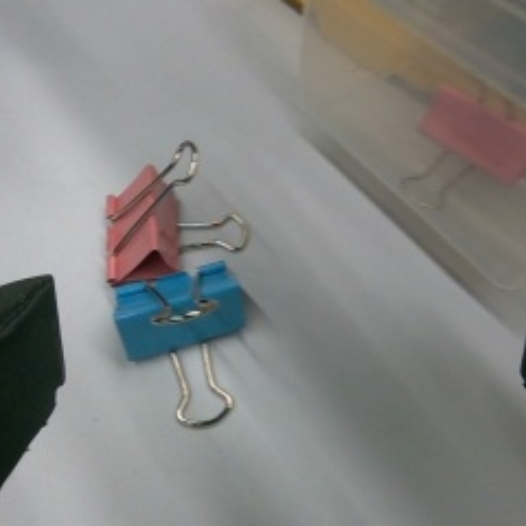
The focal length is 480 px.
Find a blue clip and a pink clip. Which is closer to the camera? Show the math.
Blue clip: at (176, 312), depth ≈ 15.4 cm
Pink clip: at (472, 132), depth ≈ 13.2 cm
Depths: 13.2 < 15.4
Answer: pink clip
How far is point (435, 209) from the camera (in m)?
0.16
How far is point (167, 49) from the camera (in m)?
0.26
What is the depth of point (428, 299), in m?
0.18
